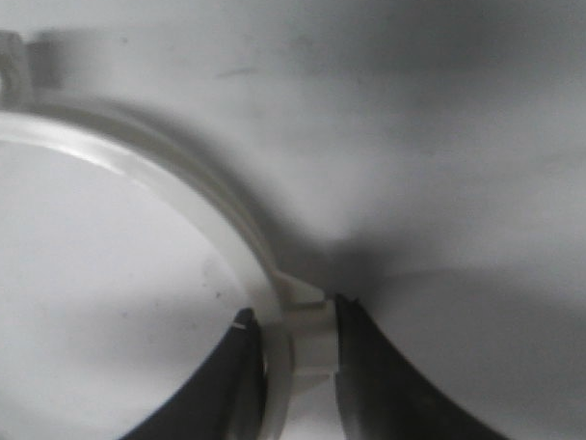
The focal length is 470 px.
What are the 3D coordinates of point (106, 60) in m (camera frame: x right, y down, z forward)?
(-0.046, -0.039, 0.117)

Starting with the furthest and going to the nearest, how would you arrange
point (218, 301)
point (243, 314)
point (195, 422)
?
1. point (218, 301)
2. point (243, 314)
3. point (195, 422)

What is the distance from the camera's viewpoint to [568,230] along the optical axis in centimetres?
12.1

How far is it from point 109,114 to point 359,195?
0.065 m

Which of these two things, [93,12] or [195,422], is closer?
[195,422]

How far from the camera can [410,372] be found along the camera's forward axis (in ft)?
0.271

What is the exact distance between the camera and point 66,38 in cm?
11.6

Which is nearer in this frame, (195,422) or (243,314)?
(195,422)

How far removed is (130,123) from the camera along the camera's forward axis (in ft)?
0.383

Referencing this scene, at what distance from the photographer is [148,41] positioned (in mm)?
115

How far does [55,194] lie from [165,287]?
3.8cm

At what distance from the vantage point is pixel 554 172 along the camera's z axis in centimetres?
11.8

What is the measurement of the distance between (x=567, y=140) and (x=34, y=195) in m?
0.136

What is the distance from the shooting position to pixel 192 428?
0.223ft

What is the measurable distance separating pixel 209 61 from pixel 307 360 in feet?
0.248

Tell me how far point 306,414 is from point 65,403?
0.072m

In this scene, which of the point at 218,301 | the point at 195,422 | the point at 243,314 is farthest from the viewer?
the point at 218,301

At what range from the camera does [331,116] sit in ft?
0.385

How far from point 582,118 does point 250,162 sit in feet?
0.266

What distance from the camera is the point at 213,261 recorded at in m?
0.129

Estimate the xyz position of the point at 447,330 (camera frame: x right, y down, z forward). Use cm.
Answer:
(4.2, 3.0, 13.1)

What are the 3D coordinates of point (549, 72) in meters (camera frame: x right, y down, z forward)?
(0.060, -0.034, 0.112)

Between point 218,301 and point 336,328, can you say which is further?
point 218,301
